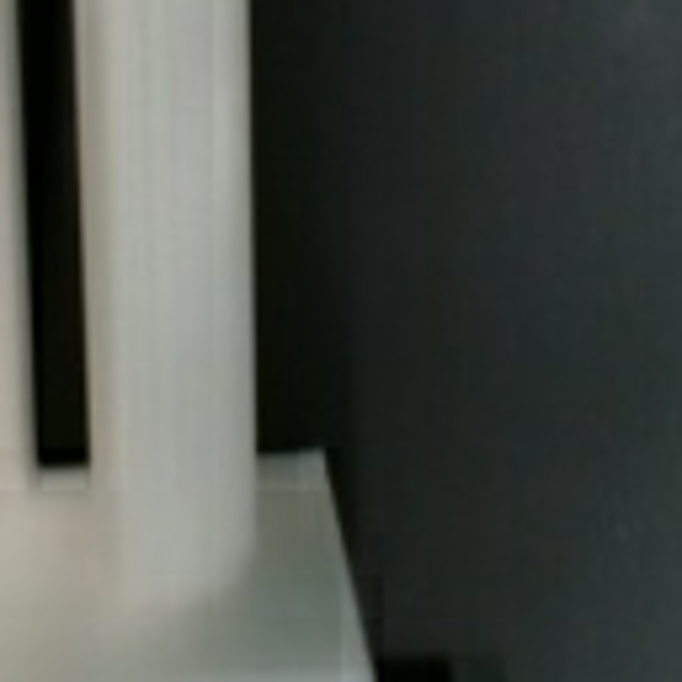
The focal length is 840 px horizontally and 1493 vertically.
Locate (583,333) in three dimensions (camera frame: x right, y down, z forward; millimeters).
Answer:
(27, -1, 96)

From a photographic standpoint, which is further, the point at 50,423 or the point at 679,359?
the point at 679,359

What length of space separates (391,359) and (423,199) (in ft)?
0.034

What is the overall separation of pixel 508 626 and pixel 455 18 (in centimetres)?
3.9

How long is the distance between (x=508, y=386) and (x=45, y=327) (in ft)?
0.163

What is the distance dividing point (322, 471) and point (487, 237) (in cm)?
2.3

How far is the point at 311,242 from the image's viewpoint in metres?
0.089

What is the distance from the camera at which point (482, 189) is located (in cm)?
9.1

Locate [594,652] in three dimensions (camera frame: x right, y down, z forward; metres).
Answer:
(0.029, 0.020, 0.101)

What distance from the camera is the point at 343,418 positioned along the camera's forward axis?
9.2 centimetres

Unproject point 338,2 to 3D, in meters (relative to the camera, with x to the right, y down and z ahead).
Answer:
(0.000, -0.020, 0.086)

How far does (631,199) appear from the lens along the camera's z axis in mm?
95

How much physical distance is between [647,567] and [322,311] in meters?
0.042

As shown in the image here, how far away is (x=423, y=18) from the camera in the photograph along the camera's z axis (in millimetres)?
88

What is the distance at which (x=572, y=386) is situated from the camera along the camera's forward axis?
0.096 m

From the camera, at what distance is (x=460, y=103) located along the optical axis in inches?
3.53

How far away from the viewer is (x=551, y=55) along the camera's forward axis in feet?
0.298

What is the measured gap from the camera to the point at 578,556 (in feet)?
0.326

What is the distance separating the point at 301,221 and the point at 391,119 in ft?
0.037
